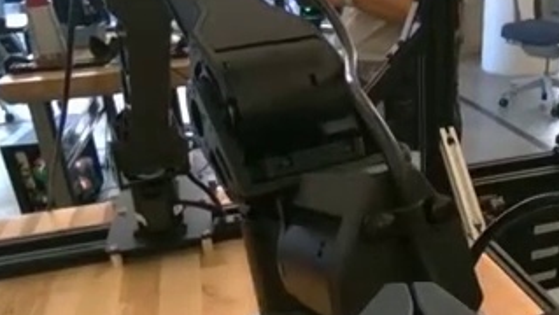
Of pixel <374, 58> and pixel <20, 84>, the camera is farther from pixel <374, 58>.
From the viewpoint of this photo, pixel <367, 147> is 25.7 centimeters away.
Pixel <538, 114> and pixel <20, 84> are 292.8 centimeters apart.
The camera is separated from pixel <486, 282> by 56.4 centimeters.
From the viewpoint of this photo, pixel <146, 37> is 51.5 centimeters away.
